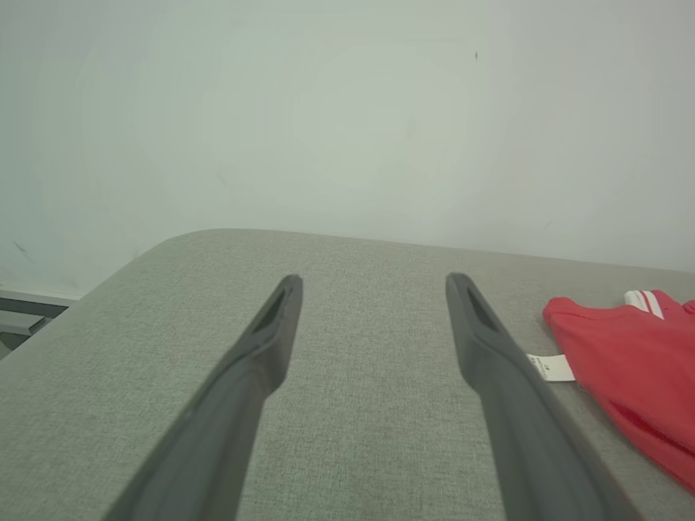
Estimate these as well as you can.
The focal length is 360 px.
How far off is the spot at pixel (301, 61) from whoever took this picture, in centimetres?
~51.3cm
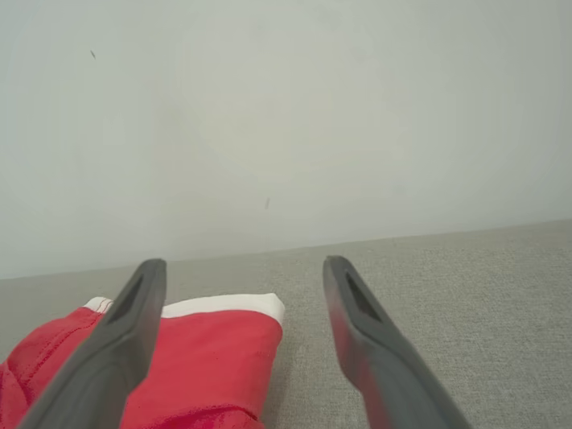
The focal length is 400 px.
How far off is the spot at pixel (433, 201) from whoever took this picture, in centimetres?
~52.1cm
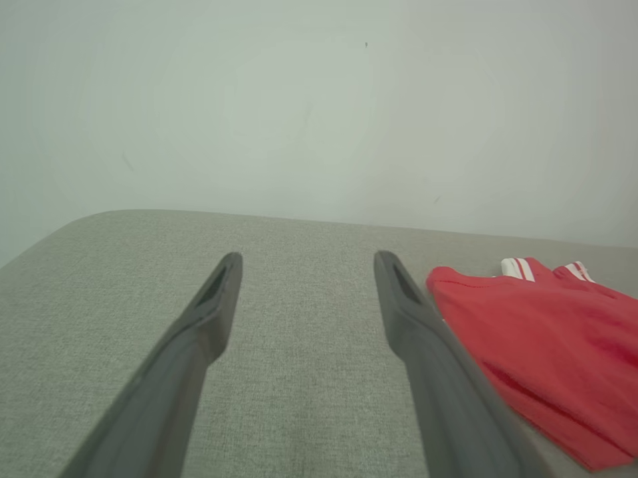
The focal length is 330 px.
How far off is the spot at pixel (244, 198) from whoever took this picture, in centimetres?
~59.0cm
